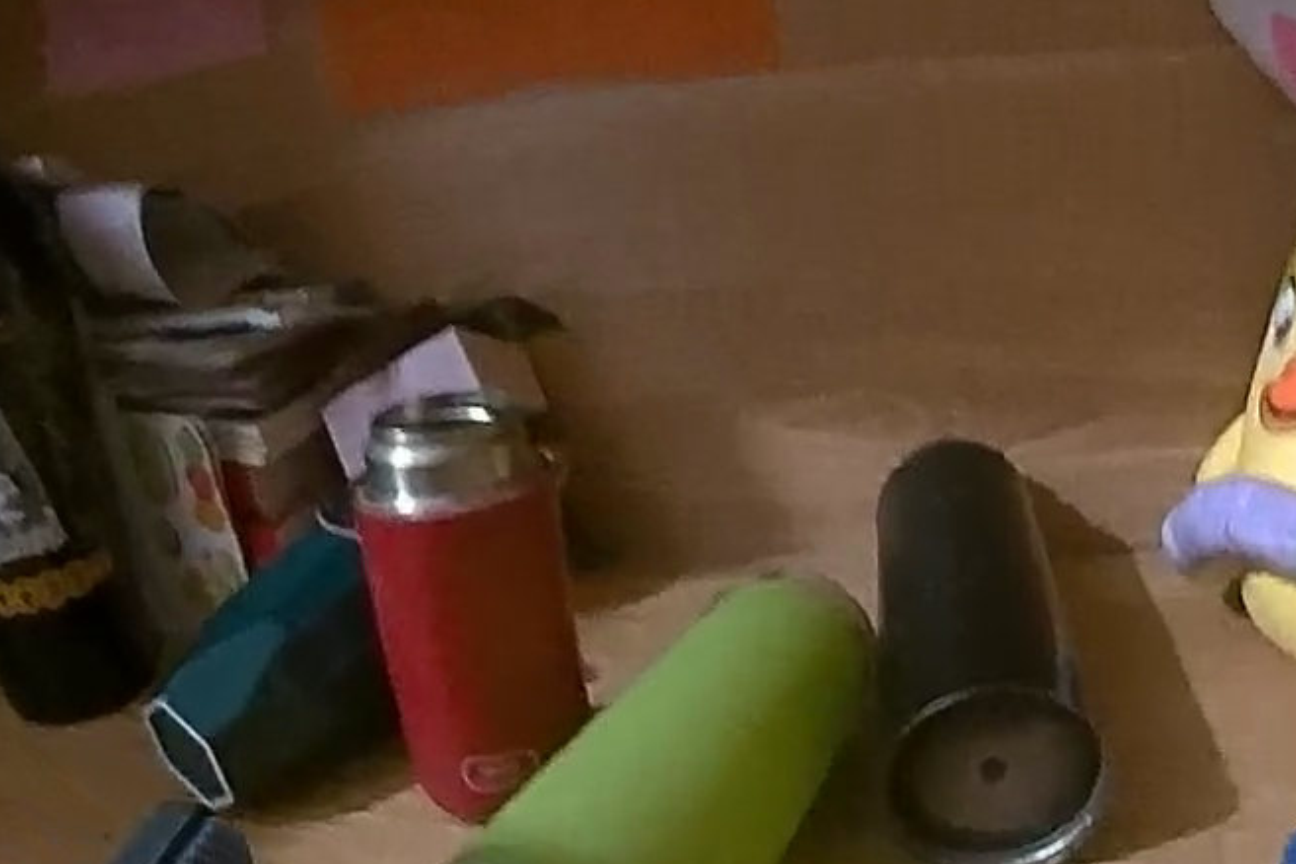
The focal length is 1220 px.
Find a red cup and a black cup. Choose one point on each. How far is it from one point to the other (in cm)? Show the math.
Red cup: pixel (470, 634), depth: about 34.0 cm
Black cup: pixel (983, 653), depth: about 32.3 cm
Offset across the image: about 14.3 cm
Depth offset = 34.0 - 32.3 = 1.7 cm
Distance = sqrt(offset across the image^2 + depth offset^2) = sqrt(14.3^2 + 1.7^2) = 14.4 cm
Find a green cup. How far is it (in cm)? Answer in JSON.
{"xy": [657, 811], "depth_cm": 27.2}
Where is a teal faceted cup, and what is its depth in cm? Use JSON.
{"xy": [273, 673], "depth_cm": 36.3}
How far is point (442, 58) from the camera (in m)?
0.50
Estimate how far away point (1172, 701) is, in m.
0.40
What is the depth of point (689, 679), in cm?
32.4
